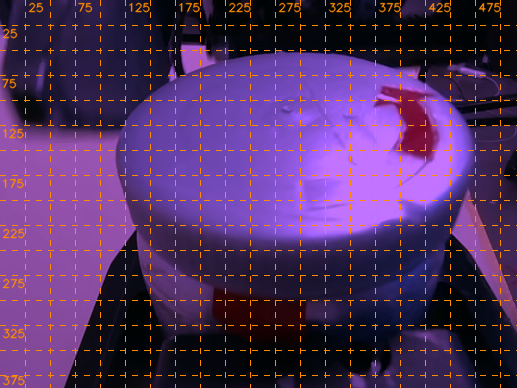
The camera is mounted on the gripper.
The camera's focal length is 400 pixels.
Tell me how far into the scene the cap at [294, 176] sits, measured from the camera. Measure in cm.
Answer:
approximately 5.9cm
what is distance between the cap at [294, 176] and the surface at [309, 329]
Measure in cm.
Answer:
approximately 2.4cm
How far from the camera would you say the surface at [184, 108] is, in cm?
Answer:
approximately 7.2cm
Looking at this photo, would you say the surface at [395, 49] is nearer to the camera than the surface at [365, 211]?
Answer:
no
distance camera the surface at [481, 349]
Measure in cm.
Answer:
approximately 7.0cm
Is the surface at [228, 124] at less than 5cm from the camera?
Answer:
no
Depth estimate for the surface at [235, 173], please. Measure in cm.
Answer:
approximately 6.0cm
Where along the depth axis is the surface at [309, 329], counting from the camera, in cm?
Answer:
approximately 6.2cm
